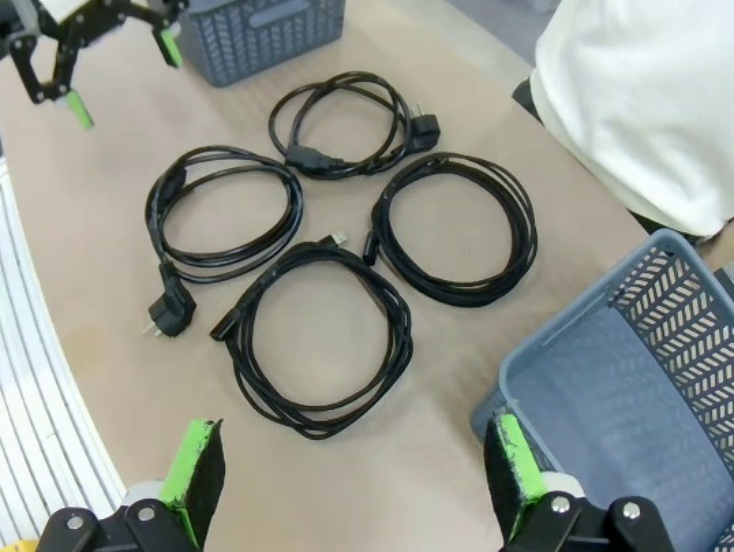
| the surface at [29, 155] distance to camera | 20.9 inches. |
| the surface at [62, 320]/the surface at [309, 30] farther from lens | The surface at [309, 30]. |
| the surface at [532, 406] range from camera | 16.4 inches. |
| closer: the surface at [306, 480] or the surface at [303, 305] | The surface at [306, 480]. |
